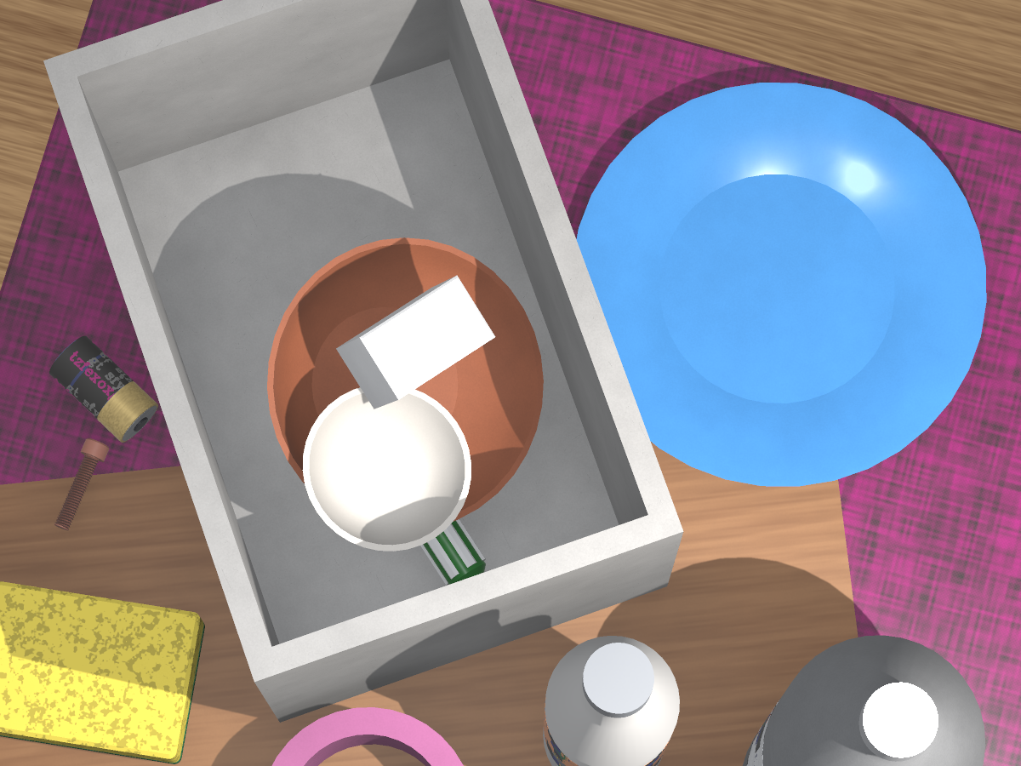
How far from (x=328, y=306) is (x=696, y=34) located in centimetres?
84.9

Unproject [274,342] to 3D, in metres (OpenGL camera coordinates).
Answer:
(-0.111, 0.019, -1.641)

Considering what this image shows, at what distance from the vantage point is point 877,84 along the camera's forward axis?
2.46m

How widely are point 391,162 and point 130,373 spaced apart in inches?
6.60

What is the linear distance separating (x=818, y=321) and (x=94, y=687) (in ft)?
1.30

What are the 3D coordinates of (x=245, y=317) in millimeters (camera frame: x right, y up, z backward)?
(-131, 32, -1735)

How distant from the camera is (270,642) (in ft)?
5.08

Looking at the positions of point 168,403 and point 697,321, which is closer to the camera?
point 168,403

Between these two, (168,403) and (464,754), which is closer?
(168,403)

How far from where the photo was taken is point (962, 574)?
1713mm

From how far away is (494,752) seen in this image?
5.562 feet

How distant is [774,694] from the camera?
1701mm

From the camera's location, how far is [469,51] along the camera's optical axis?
5.371ft

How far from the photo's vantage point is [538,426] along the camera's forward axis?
67.89 inches

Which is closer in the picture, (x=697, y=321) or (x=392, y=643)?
(x=392, y=643)

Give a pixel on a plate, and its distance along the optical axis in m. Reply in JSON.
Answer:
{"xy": [785, 282], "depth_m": 1.738}

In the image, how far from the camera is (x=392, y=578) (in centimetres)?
170.9

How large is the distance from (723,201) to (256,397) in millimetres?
252
